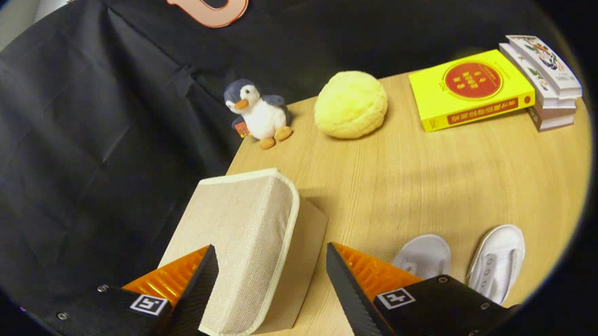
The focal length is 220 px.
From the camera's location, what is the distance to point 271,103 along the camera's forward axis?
57.5 cm

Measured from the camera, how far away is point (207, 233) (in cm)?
27.3

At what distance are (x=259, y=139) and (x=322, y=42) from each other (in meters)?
0.40

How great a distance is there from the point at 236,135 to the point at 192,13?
710 mm

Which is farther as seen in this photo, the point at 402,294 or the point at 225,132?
the point at 225,132

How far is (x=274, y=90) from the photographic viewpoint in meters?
0.83

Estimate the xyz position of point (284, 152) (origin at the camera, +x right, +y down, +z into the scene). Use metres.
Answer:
(-0.039, -0.048, 0.593)

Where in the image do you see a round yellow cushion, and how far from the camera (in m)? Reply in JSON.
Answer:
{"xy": [351, 105], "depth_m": 0.419}

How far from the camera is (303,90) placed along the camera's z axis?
0.79m

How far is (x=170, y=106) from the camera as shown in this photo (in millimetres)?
835

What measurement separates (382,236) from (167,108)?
978 mm

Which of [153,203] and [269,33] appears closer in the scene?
[269,33]

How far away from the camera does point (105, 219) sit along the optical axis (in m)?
0.61

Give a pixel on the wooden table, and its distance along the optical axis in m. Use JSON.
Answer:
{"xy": [423, 182], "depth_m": 0.344}

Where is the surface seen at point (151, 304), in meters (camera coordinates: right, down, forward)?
(-0.057, 0.067, 0.059)

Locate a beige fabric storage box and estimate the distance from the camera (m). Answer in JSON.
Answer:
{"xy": [250, 244], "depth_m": 0.223}

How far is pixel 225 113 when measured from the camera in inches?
39.95

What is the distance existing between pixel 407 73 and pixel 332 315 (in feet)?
2.23

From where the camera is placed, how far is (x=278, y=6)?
1.623 ft

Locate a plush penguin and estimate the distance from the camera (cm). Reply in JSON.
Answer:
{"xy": [258, 110], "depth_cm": 57.5}

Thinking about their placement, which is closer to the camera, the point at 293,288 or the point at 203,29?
the point at 293,288

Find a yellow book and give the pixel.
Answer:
(468, 87)
